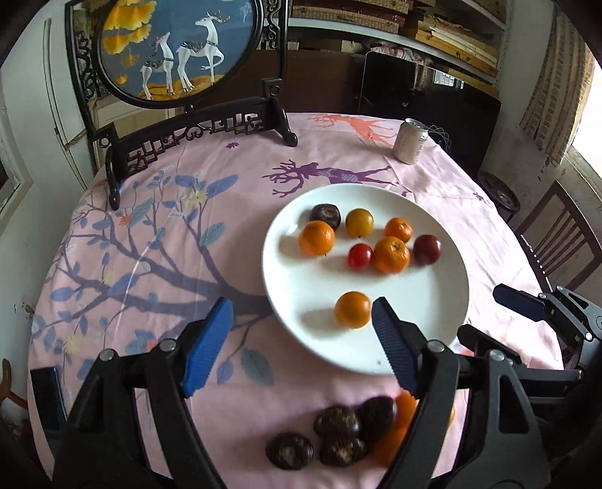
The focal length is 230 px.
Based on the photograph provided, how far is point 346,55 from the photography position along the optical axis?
0.823 m

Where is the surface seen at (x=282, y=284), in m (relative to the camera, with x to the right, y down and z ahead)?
(-0.019, 0.047, 0.234)

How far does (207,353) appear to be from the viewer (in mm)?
82

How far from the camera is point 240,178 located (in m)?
0.366

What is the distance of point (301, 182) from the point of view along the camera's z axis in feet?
1.206

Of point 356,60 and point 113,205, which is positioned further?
point 356,60

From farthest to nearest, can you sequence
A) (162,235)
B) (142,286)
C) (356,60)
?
(356,60) > (162,235) > (142,286)

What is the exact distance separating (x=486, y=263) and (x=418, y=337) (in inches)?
13.00

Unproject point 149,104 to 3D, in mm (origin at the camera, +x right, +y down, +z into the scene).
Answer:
(-266, -234, 288)

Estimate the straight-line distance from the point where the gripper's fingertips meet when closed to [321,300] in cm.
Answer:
11.6

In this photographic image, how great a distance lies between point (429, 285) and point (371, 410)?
173 millimetres

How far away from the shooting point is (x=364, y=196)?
326mm

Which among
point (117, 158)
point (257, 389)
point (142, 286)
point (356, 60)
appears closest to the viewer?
point (257, 389)

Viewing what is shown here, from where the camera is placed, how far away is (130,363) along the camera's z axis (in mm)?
63

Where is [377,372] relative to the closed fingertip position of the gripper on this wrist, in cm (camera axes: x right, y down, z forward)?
(6.6, 8.0, 3.7)

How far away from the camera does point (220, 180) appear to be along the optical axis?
0.360 metres

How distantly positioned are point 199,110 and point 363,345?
0.460m

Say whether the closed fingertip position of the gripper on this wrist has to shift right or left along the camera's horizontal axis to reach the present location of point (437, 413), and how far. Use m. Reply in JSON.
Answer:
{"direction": "right", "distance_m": 0.038}

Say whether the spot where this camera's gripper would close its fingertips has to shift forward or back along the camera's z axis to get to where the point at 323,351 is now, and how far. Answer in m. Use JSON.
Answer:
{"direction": "forward", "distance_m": 0.050}

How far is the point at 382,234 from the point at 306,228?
4.56 inches

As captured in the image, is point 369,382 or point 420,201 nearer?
point 369,382

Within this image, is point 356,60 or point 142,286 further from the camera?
point 356,60

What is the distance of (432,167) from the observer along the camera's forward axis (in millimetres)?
452

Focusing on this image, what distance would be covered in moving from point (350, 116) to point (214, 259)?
557 mm

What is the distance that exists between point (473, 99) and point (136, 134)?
5.164 ft

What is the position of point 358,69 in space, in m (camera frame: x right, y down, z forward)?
(0.275, -0.815, 0.870)

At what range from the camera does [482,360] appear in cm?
6.3
